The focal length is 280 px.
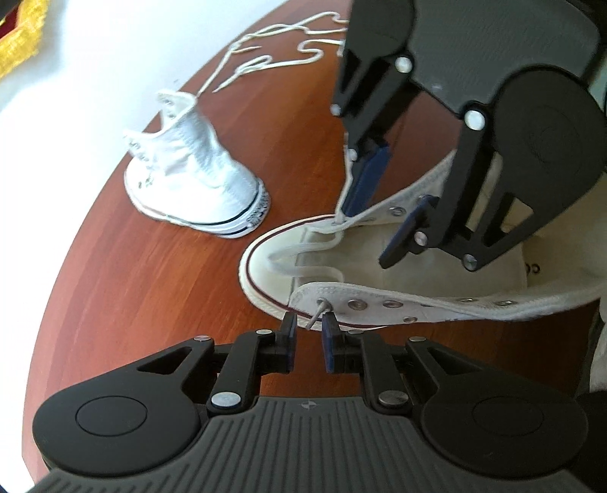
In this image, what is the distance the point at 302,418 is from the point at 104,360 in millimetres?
330

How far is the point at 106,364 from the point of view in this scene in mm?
245

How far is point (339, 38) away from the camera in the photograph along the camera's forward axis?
1.303 feet

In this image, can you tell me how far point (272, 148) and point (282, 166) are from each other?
0.034 meters

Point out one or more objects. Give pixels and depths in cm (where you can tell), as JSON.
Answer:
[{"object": "wooden table", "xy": [132, 284], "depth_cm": 27.9}, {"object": "white high-top shoe", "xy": [197, 182], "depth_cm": 20.6}, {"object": "loose white lace", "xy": [286, 64]}, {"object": "cream high-top shoe", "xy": [417, 265], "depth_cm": 18.0}]

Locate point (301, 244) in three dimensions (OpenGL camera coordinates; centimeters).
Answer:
(-0.7, 0.1, -18.7)

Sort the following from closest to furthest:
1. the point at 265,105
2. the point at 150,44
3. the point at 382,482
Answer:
the point at 382,482, the point at 265,105, the point at 150,44

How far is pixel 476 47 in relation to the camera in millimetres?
61

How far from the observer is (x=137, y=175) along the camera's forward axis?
0.299 m

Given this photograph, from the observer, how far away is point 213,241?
10.57 inches

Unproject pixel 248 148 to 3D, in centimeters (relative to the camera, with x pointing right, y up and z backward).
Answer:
(-7.6, 11.7, -31.6)

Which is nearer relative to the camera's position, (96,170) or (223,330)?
(223,330)

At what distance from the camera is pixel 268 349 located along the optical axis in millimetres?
102

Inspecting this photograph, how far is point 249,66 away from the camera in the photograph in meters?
0.434

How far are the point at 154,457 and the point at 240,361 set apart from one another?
0.153 ft

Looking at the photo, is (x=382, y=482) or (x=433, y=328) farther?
(x=433, y=328)

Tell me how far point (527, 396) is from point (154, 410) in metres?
0.089

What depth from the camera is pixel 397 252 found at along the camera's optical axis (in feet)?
0.475
